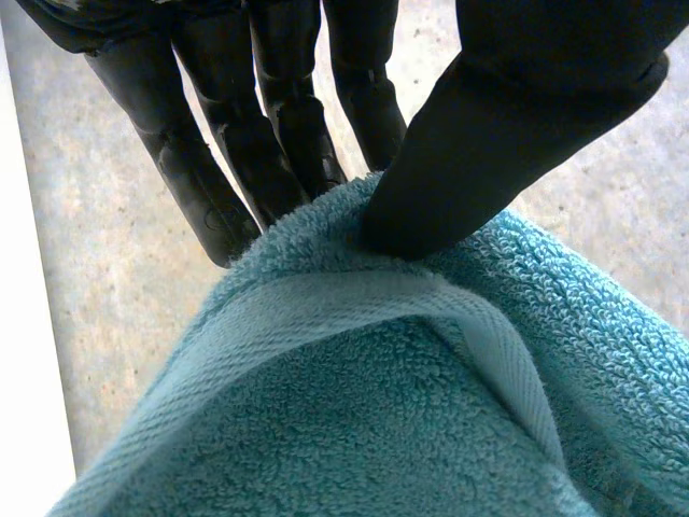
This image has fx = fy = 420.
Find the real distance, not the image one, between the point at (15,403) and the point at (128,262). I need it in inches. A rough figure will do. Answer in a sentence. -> It's about 10 inches.
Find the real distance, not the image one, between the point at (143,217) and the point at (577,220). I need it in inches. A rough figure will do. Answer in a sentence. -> It's about 32 inches.
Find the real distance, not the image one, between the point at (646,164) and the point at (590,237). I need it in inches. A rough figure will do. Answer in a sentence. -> It's about 9 inches.
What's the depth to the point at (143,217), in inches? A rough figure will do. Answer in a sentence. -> I'd say 30 inches.
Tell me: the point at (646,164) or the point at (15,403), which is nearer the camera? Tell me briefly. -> The point at (15,403), it seems.
